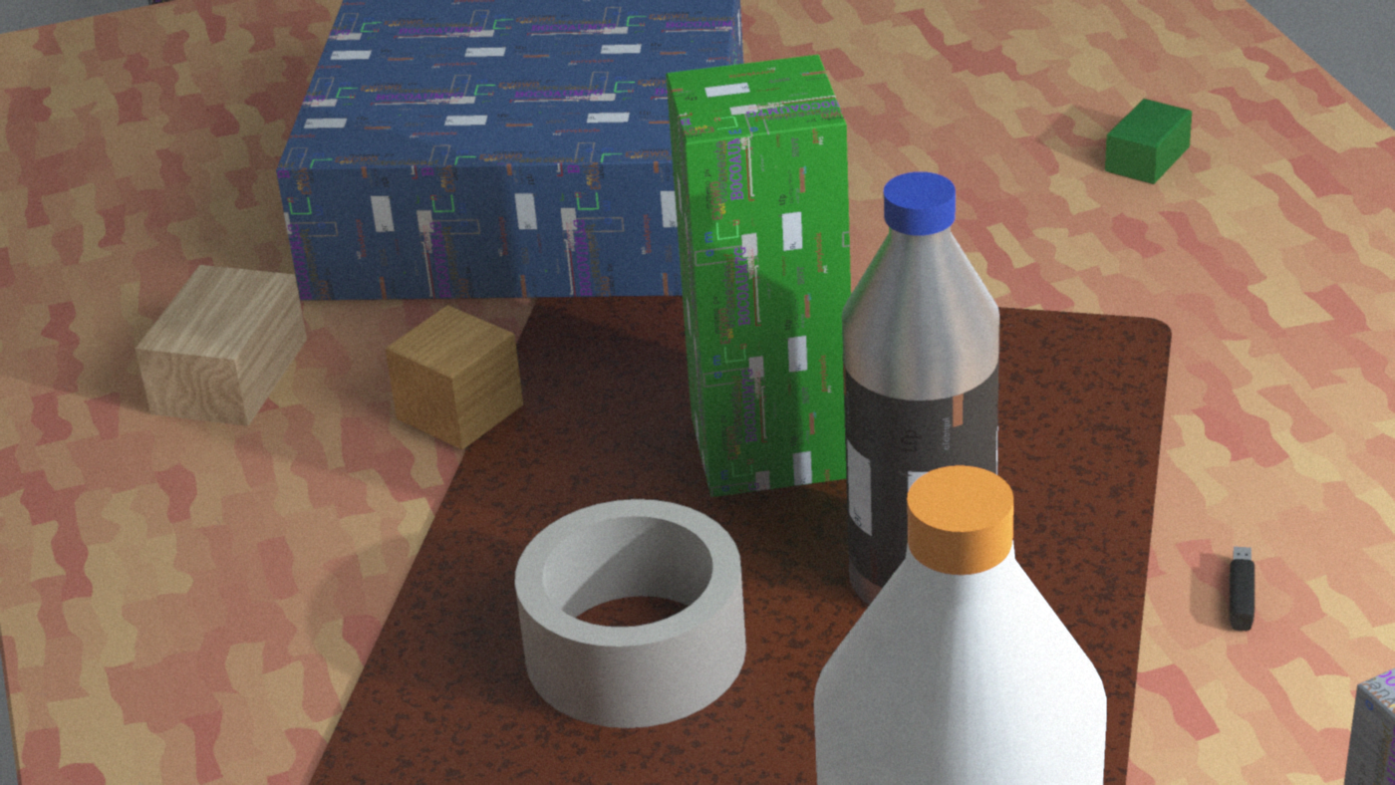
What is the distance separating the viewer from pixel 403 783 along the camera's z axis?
1053 mm

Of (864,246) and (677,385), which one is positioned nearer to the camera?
(677,385)

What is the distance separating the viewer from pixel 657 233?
1.322 meters

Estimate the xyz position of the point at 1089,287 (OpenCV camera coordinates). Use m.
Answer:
(0.214, -0.057, 1.333)

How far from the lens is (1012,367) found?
127.3 centimetres

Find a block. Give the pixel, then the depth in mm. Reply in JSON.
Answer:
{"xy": [1148, 140], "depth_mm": 1402}

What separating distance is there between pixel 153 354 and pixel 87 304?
0.136 m

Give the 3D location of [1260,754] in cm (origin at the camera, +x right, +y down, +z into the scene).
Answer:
(24.0, 15.4, 103.9)

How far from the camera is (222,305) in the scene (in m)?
1.291

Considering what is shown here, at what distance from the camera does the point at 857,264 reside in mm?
1365

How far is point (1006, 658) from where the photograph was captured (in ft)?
2.296

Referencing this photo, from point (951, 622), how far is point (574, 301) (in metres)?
0.676

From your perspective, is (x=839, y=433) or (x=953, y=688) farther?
(x=839, y=433)

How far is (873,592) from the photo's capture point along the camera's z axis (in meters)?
1.121

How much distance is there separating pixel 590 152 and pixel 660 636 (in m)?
0.351

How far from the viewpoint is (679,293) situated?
134.4 cm

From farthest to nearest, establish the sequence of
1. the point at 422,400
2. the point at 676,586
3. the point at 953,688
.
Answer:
the point at 422,400 → the point at 676,586 → the point at 953,688

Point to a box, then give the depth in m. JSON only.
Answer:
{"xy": [762, 268], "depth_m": 1.125}

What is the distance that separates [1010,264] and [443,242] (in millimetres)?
313
